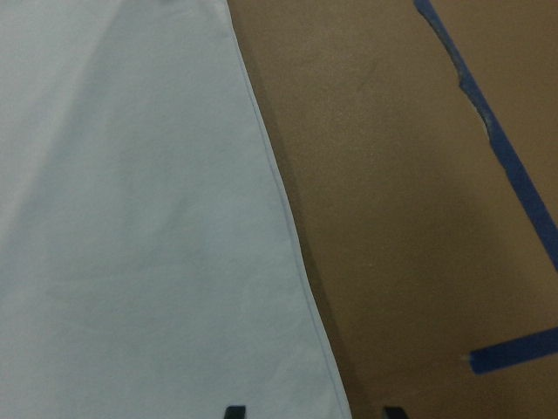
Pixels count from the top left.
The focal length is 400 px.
point (217, 46) vs point (513, 211) depth delta: 7.1 centimetres
camera depth of point (289, 225): 22.0 centimetres
far object point (504, 24) vs point (140, 372): point (504, 24)
distance point (165, 401) to point (504, 24): 28.9 centimetres
camera range to point (238, 270): 21.6 centimetres
point (165, 401) observed depth: 19.7 centimetres
